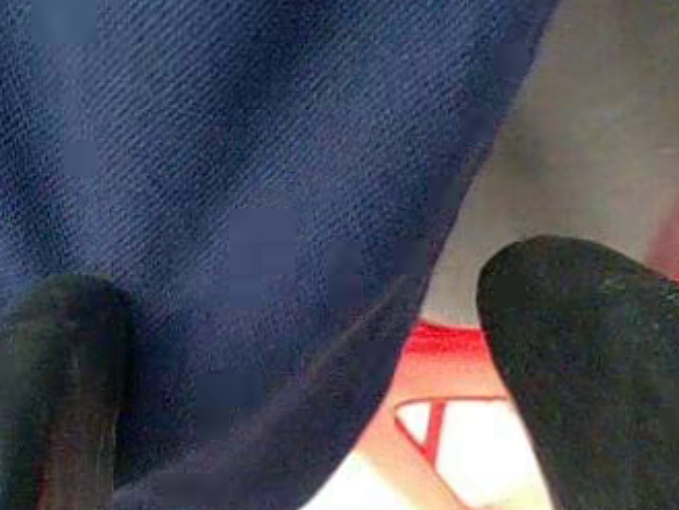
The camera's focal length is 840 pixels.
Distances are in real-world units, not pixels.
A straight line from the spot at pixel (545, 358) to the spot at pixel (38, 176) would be 6.1 cm long.
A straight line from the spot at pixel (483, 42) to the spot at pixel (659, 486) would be 4.2 cm long.
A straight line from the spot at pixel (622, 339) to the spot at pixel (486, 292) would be 2.5 cm long.
